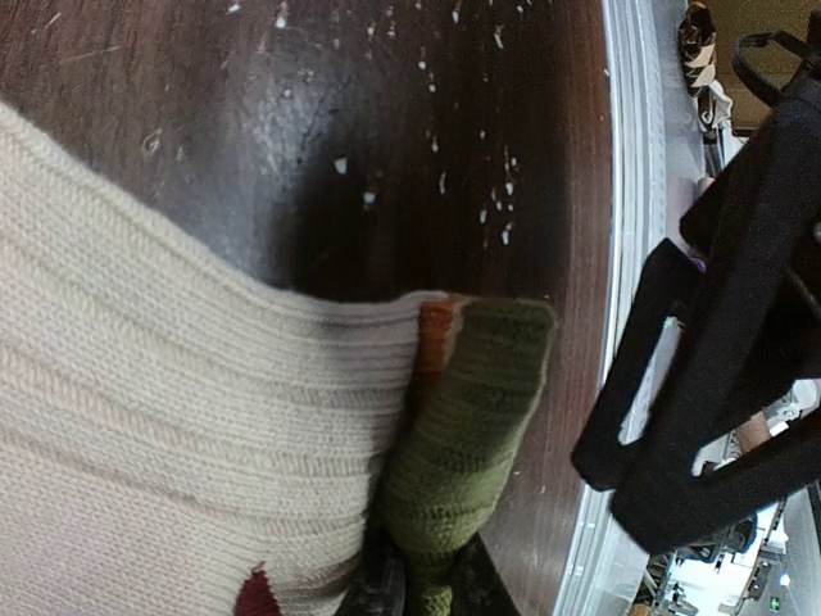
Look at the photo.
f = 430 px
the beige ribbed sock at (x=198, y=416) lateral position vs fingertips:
3.5 cm left
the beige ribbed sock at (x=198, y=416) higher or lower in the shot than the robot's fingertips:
higher
